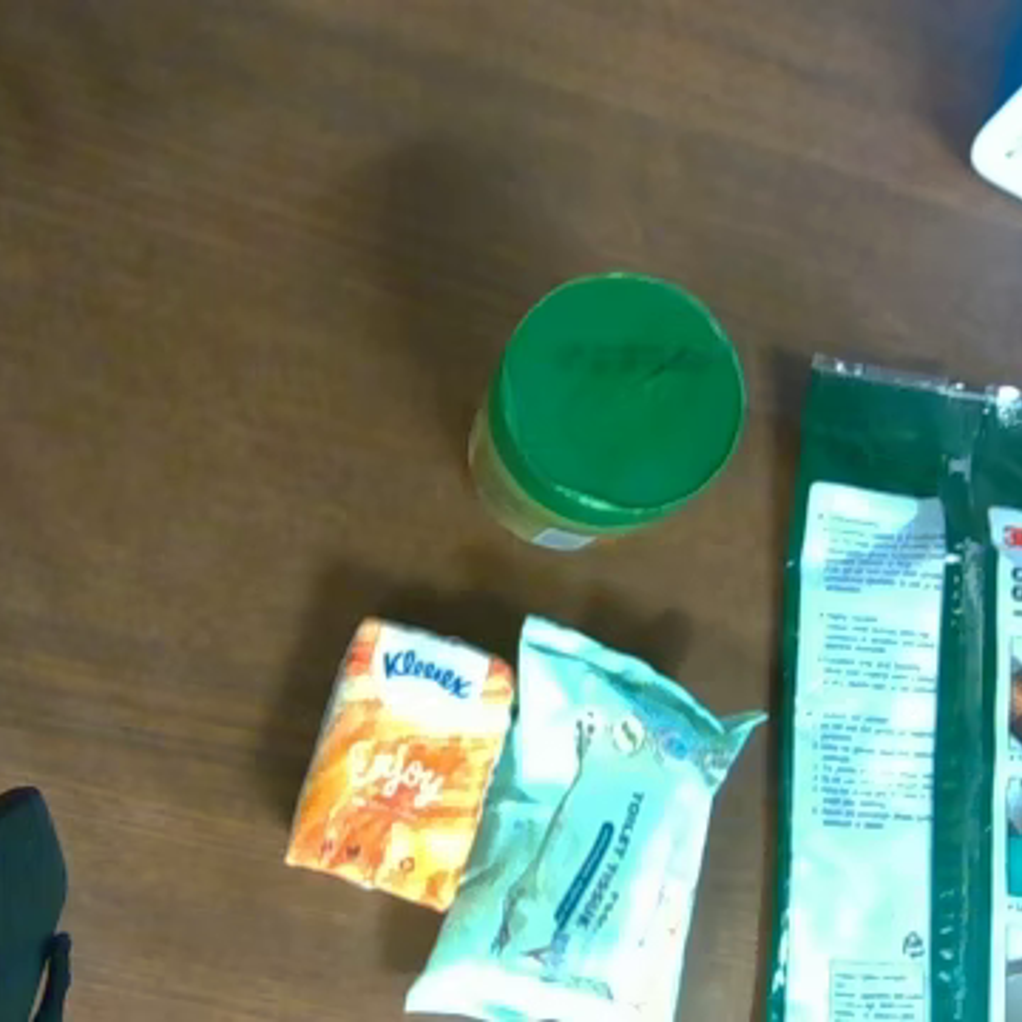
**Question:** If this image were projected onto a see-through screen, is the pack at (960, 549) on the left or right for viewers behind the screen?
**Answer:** left

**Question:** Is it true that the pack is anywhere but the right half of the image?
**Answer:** no

